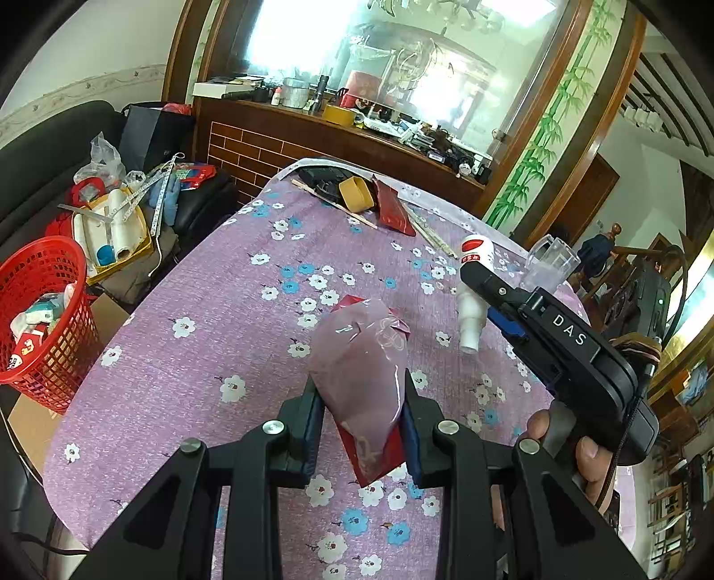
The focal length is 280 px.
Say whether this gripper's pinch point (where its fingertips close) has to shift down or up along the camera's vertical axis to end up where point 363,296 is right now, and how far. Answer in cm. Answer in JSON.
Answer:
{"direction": "up", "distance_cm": 4.8}

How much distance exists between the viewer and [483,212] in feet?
2.811

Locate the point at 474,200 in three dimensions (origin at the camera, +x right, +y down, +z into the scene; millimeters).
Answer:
(405, -364, 828)

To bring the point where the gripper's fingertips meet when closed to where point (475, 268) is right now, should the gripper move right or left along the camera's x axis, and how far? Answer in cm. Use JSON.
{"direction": "right", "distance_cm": 8.5}

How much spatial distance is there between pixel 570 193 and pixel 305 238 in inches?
37.04

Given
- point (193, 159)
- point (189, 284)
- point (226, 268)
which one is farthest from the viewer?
point (193, 159)

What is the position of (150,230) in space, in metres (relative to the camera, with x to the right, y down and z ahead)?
(-0.589, -0.218, 0.599)

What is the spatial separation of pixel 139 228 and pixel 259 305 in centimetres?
61.0

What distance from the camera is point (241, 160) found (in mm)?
879

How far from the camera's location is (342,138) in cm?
74.8

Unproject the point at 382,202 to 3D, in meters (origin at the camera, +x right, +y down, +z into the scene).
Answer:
(0.050, -0.198, 0.497)

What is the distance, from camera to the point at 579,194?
313.4cm

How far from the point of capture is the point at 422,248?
48.6 centimetres

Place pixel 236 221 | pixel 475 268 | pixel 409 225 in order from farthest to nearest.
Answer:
pixel 409 225 → pixel 236 221 → pixel 475 268

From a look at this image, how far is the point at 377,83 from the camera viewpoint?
29.49 inches

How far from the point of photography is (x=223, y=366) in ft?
0.719

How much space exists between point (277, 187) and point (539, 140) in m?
0.955

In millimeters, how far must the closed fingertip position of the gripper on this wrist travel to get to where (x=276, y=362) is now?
136

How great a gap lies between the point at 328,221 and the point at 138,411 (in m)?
0.380

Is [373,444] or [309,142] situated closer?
[373,444]

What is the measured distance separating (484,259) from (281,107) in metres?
0.916

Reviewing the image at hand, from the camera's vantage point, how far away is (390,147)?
0.741 metres

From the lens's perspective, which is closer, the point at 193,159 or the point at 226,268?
the point at 226,268

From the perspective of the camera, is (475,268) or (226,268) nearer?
(475,268)

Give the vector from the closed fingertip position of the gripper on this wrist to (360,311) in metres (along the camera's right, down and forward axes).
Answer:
(0.002, -0.033, -0.020)

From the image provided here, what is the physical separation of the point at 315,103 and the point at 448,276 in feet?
2.667

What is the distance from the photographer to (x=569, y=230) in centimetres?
346.8
